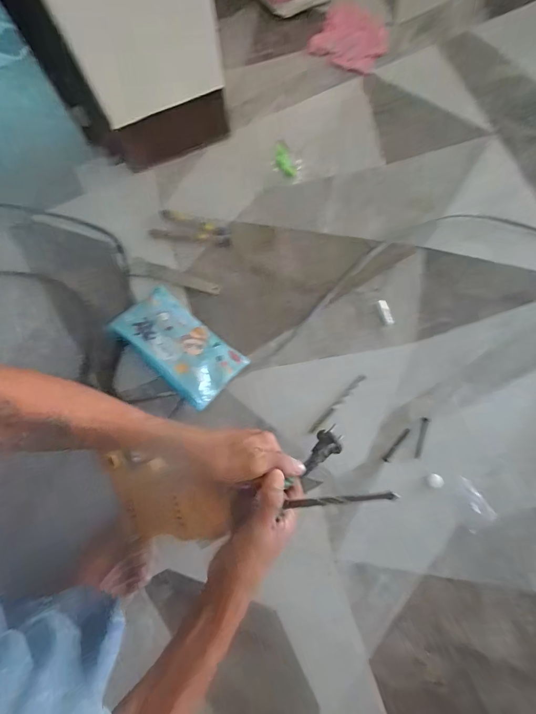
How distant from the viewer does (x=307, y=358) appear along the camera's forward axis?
52.5 centimetres

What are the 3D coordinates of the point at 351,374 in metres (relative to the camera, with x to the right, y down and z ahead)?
(0.125, 0.026, 0.517)

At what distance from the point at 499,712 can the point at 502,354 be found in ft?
1.483

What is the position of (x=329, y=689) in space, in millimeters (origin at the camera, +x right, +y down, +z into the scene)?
(81, 435, 451)

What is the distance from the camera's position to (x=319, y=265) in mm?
560

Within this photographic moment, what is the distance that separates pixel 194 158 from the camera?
0.596 meters

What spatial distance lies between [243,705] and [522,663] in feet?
1.165

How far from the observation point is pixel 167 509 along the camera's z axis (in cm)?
40.3

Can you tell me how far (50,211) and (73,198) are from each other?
0.144ft

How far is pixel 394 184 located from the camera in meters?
0.589

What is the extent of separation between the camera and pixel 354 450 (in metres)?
0.493

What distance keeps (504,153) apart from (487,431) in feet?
1.561

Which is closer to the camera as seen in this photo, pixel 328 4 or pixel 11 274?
pixel 11 274

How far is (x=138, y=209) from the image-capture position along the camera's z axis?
583mm

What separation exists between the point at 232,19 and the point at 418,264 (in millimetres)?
610

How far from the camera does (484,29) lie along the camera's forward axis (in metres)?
0.658

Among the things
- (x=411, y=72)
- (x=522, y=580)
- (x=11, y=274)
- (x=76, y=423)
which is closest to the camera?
(x=76, y=423)

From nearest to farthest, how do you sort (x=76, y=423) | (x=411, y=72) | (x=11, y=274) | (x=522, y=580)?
1. (x=76, y=423)
2. (x=522, y=580)
3. (x=11, y=274)
4. (x=411, y=72)

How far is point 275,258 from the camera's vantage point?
22.19 inches

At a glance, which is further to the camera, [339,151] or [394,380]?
[339,151]

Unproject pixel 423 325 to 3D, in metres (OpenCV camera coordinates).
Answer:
(0.243, -0.050, 0.538)

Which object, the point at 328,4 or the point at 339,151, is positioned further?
the point at 328,4

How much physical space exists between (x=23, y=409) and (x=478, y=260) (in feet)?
2.114
